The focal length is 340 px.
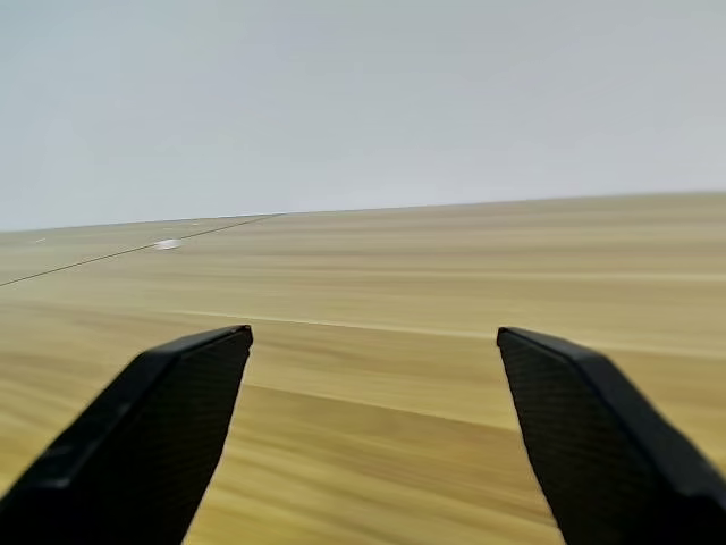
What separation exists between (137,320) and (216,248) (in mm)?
242

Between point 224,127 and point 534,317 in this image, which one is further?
point 224,127

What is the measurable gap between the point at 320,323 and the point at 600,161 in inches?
18.53

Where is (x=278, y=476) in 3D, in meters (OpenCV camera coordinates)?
(-0.037, 0.075, 0.140)

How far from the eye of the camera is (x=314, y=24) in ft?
1.656

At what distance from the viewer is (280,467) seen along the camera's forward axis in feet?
0.472

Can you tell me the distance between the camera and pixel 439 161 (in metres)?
0.547

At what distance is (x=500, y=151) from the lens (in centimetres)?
51.3

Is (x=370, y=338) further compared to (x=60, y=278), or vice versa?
(x=60, y=278)

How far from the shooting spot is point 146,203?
2.362ft

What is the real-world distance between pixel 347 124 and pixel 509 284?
415mm

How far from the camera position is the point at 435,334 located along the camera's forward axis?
22.6 cm

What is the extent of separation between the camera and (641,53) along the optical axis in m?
0.416

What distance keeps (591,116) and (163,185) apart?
74.9cm

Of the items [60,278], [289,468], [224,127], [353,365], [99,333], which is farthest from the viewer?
[224,127]

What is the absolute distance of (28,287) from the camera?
428 millimetres

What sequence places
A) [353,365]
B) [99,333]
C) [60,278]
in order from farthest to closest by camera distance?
1. [60,278]
2. [99,333]
3. [353,365]

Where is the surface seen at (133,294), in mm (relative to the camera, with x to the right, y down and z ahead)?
(-245, 2, 359)

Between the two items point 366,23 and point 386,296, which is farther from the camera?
point 366,23

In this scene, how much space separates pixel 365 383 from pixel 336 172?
496 mm

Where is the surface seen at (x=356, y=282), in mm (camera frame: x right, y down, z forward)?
(-11, -10, 328)

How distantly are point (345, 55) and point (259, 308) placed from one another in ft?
1.419

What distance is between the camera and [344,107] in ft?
1.813
